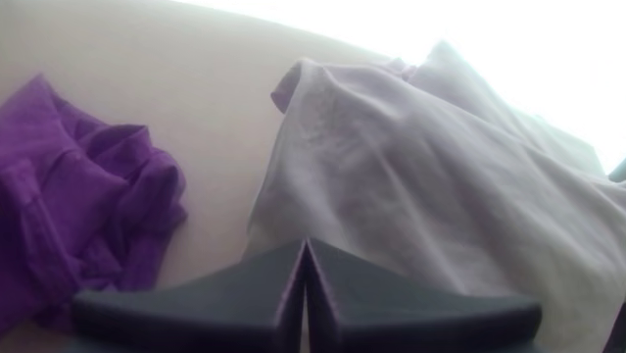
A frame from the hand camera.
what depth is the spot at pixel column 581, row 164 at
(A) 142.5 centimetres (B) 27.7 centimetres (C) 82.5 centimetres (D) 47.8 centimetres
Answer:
B
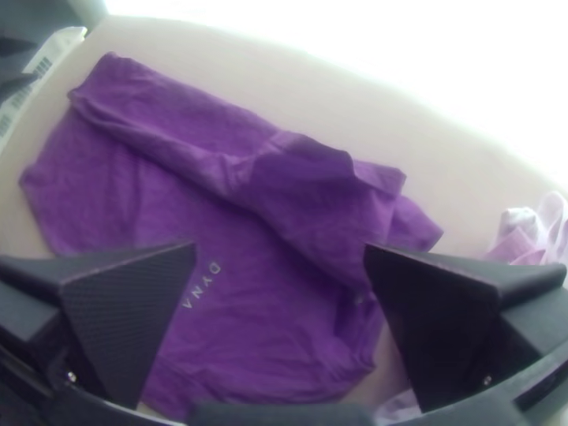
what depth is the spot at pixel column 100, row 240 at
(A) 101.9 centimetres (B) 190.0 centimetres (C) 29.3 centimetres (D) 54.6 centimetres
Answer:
C
